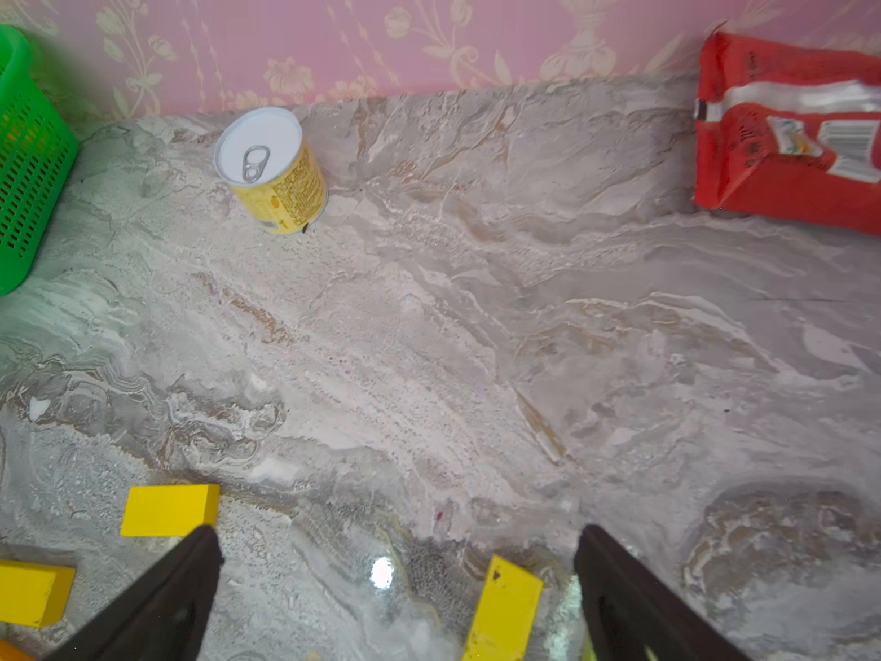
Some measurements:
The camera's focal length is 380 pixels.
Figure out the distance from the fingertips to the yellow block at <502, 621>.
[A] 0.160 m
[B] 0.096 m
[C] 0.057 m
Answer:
[A] 0.160 m
